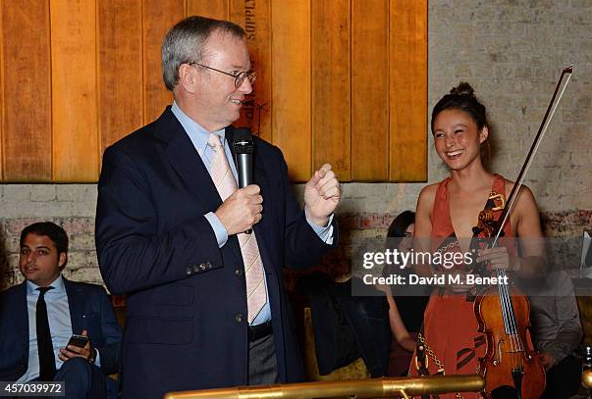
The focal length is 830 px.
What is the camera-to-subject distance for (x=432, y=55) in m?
5.24

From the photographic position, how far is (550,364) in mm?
3916

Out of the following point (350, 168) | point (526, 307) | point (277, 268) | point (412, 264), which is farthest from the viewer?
point (350, 168)

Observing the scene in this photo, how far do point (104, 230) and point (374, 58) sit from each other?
3299 millimetres

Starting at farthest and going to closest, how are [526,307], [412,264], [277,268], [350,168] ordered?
1. [350,168]
2. [412,264]
3. [526,307]
4. [277,268]

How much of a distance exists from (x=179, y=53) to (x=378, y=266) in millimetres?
3010

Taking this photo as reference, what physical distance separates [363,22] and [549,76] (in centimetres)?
133

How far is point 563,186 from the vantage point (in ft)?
17.9

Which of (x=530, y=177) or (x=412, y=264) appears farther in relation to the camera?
(x=530, y=177)

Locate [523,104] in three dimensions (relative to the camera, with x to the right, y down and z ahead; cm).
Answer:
(149, -62, 538)

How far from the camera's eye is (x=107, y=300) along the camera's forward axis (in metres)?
4.17

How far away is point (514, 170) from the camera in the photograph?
5.37m

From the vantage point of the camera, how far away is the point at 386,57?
16.8ft

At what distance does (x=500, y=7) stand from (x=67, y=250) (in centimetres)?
312

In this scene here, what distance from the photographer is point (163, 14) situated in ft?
15.3

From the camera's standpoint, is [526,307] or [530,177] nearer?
[526,307]

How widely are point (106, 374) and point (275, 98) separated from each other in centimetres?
192

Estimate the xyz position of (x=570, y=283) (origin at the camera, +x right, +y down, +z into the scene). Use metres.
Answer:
(1.37, 0.42, 4.11)

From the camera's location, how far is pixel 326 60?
5.02 meters

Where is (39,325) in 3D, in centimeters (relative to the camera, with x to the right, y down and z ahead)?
(-124, 61, 398)

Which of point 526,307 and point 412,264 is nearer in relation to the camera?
point 526,307

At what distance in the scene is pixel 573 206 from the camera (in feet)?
18.0

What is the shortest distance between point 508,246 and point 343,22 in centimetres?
235
